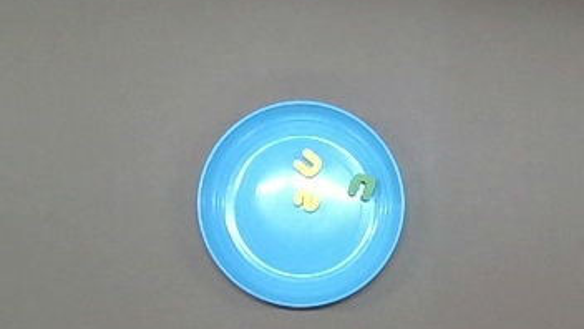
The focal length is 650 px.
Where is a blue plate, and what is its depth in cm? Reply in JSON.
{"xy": [299, 241], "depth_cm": 63.2}
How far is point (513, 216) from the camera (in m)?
0.649
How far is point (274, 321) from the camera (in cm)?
63.4
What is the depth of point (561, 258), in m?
0.650
